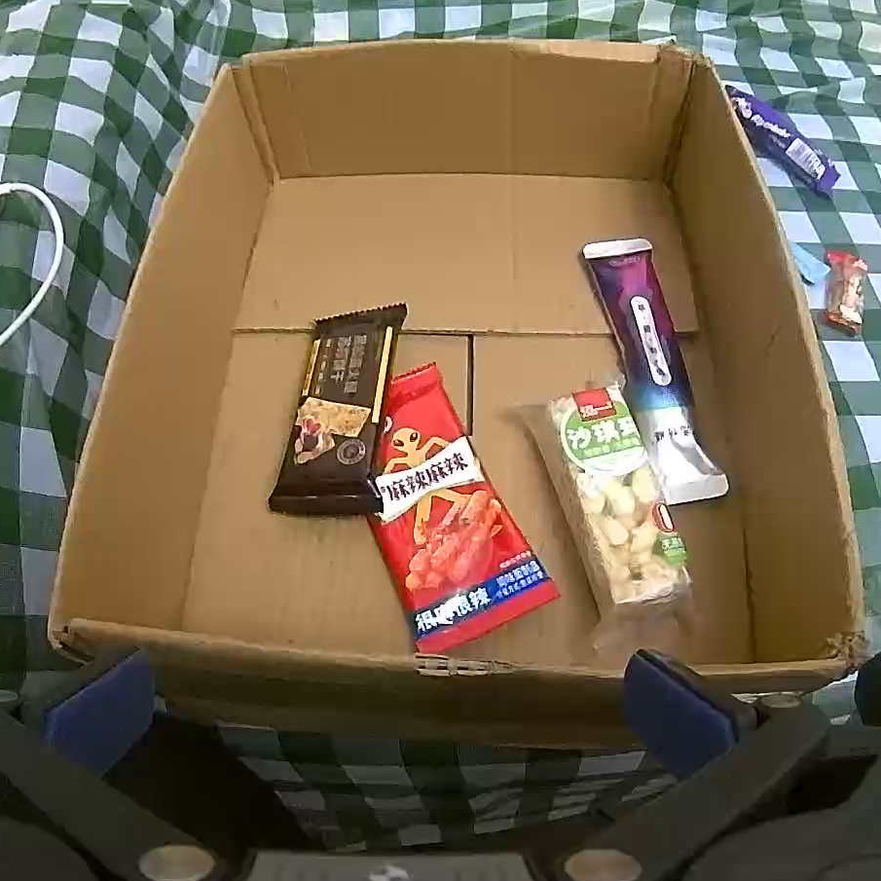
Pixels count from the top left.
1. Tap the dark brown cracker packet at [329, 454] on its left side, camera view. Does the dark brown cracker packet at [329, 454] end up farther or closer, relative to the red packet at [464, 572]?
Closer
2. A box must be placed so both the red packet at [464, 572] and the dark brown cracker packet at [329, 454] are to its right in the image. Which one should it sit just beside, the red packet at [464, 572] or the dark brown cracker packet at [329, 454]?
The dark brown cracker packet
